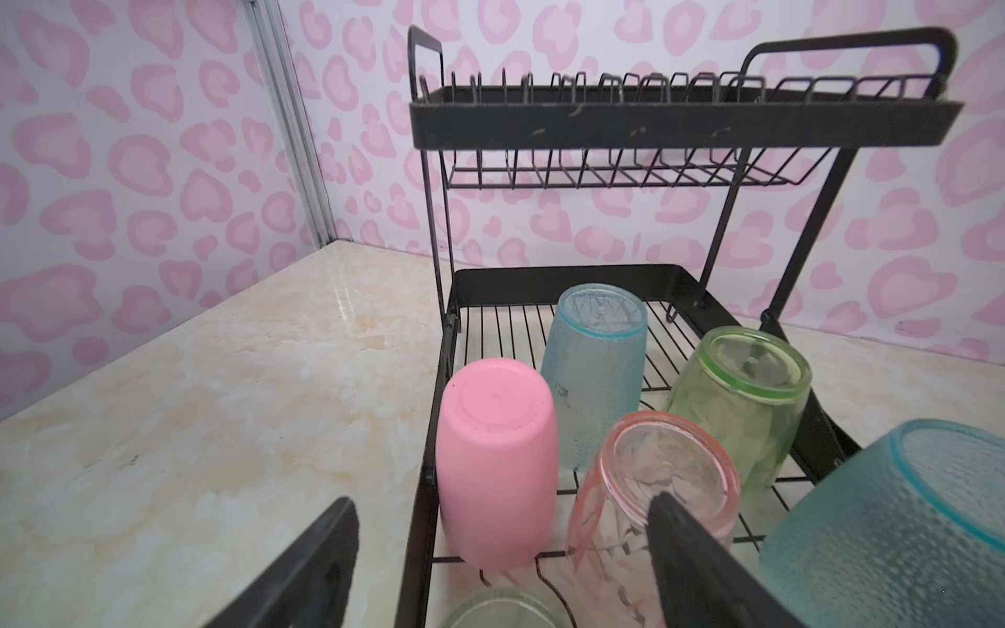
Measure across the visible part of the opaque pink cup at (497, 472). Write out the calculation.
Actual span ~ 11.9 cm
Endpoints: (497, 358), (497, 570)
Span in pixels = 570 - 358 = 212 px
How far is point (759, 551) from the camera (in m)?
0.221
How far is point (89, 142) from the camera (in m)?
0.418
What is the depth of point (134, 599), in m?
0.226
